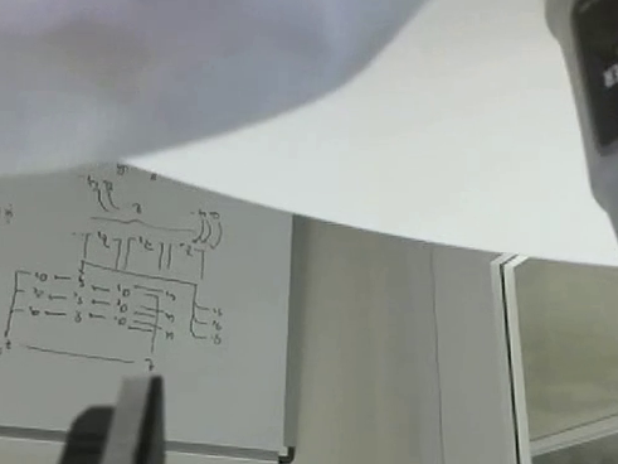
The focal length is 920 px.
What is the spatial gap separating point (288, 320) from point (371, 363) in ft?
0.563

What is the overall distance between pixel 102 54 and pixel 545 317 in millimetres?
2608

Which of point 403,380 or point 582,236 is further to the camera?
point 403,380

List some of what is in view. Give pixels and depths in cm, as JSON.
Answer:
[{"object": "cloth", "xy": [87, 14], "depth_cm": 13.0}]

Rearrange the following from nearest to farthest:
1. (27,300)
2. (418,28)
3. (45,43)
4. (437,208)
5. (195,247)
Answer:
(45,43), (418,28), (437,208), (27,300), (195,247)

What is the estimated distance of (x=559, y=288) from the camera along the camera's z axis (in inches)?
95.78

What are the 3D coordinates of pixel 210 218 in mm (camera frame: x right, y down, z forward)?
(-168, -22, 1567)

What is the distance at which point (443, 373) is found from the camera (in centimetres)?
149.0

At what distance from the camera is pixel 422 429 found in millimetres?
1500

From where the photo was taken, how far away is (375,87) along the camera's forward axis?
10.23 inches

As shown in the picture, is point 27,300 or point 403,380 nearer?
point 27,300

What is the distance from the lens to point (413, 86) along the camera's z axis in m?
0.260

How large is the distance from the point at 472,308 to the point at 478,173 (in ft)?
3.873

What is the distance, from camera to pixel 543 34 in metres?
0.241

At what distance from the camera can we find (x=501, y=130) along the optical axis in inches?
11.13

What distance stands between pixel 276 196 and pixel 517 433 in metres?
1.084

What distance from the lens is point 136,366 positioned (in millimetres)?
1414

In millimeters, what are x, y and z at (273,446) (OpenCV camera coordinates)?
(-57, 342, 1448)
